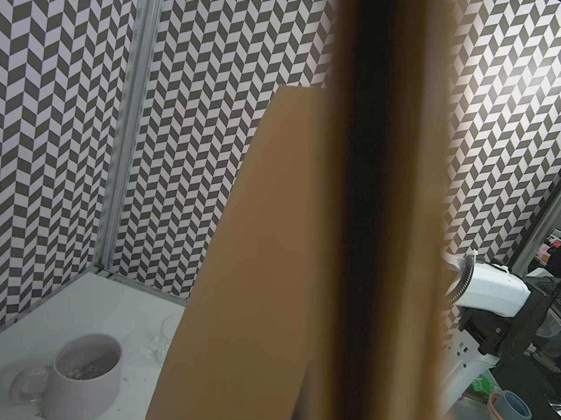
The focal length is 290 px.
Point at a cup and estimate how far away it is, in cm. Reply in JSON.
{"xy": [85, 352], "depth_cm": 49.3}
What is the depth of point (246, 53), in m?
0.639
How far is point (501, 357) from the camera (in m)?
0.414
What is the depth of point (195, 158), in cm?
70.2
